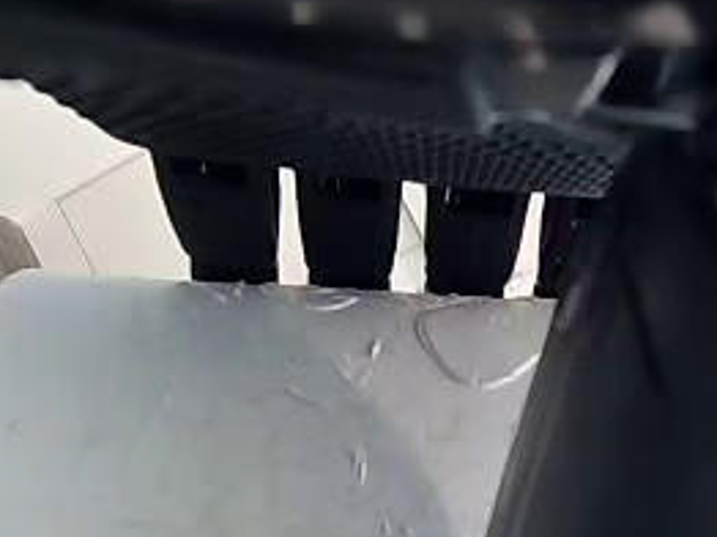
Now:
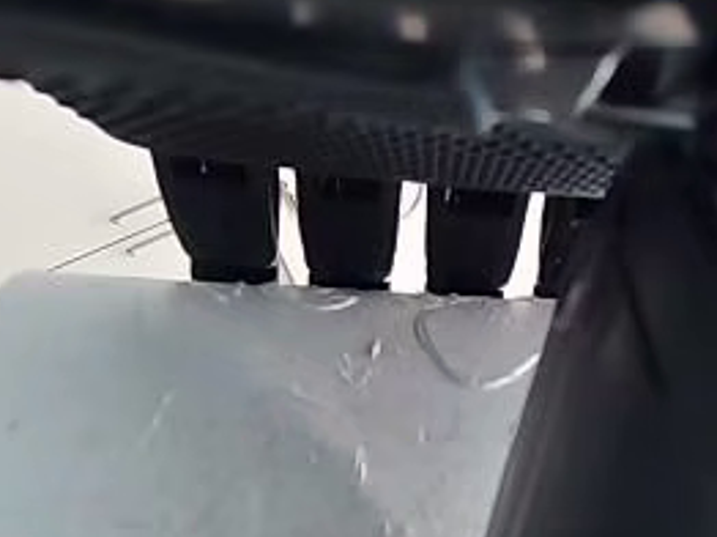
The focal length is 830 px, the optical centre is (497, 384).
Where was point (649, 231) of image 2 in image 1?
on the gripper
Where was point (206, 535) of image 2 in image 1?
moved
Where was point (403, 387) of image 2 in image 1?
moved
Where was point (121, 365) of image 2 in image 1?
moved
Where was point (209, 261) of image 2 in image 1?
on the gripper
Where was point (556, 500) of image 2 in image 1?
on the gripper
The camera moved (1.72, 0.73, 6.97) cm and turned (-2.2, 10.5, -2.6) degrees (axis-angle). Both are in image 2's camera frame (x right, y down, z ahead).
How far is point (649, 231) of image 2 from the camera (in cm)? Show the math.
Match in image 1: it moves with the camera, so can't triangulate
Depth ≈ 5.3 cm
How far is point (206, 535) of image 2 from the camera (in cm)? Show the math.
Match in image 1: it moved, so can't triangulate
Depth ≈ 9.7 cm
